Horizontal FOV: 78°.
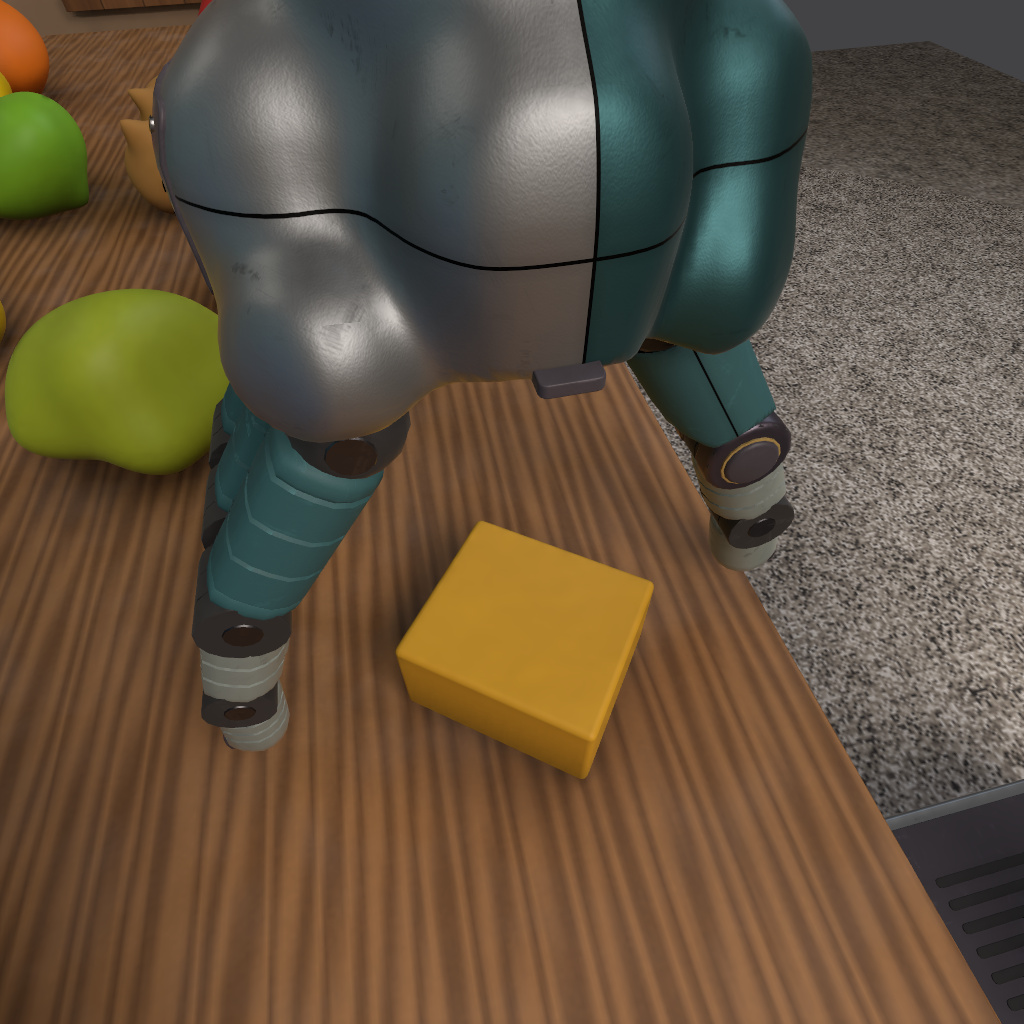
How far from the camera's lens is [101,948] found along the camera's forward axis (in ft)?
0.79

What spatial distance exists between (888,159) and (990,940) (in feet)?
9.59

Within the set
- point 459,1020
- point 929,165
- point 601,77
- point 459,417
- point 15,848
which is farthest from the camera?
point 929,165

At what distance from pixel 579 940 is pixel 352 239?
9.90 inches

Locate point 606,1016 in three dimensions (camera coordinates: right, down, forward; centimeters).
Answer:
(3.4, 18.0, 22.5)

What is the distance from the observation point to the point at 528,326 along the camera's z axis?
0.391 ft

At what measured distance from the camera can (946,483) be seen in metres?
1.46

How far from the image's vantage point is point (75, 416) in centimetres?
34.3

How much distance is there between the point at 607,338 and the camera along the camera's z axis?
4.96 inches

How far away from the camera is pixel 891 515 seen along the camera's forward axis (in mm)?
1399

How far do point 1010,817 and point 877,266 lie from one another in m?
1.87

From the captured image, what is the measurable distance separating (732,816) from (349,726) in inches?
6.82

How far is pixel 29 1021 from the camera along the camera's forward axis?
0.742ft

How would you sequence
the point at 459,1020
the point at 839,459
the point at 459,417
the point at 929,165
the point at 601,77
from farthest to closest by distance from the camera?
the point at 929,165 → the point at 839,459 → the point at 459,417 → the point at 459,1020 → the point at 601,77

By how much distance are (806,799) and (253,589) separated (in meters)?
0.24

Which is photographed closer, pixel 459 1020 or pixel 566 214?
pixel 566 214

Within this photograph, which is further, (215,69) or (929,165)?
(929,165)

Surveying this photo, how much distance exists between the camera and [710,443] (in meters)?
0.23

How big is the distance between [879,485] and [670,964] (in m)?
1.47

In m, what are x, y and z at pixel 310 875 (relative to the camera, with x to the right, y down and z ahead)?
(-0.081, 0.147, 0.255)

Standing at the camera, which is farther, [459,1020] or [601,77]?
[459,1020]

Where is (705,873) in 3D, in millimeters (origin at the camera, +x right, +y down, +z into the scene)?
(78, 145, 254)

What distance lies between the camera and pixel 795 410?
5.334 ft
